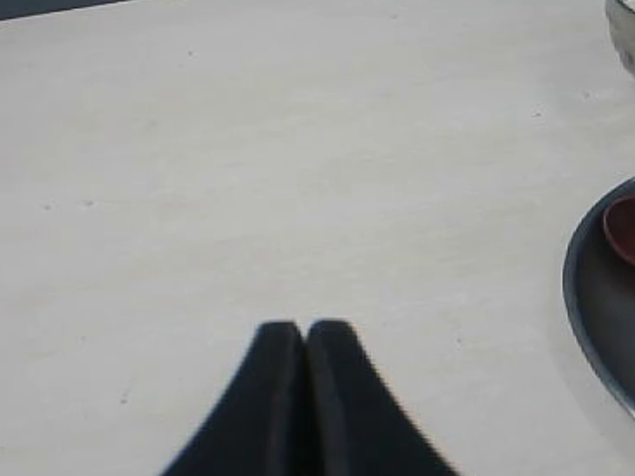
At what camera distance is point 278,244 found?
1.350 feet

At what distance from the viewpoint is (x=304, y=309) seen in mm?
375

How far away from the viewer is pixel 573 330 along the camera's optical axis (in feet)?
1.101

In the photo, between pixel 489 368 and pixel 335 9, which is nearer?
pixel 489 368

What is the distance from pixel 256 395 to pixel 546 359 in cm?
26.7

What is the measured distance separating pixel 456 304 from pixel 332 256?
6.4cm

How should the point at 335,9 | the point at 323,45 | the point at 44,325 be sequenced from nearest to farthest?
the point at 44,325, the point at 323,45, the point at 335,9

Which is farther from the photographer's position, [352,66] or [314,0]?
[314,0]

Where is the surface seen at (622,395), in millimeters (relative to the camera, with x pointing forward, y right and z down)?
(309, 106, 55)

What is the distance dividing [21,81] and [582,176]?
0.372 metres

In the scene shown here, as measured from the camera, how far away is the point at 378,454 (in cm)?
8.4

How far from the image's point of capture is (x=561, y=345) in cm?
34.7

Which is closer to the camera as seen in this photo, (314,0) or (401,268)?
(401,268)

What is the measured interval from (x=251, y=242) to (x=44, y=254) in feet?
0.342

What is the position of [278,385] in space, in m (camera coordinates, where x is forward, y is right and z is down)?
(0.098, -0.004, 0.016)

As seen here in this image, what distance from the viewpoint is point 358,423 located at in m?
0.090

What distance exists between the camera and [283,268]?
39.7 cm

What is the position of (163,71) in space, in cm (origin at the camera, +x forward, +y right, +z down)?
(56.6, -10.5, -11.3)

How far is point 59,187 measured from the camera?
468 millimetres

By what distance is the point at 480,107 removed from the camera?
0.491 metres

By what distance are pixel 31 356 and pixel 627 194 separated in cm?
27.5

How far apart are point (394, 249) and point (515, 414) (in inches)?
4.12

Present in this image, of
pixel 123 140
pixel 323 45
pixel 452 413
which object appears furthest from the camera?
pixel 323 45
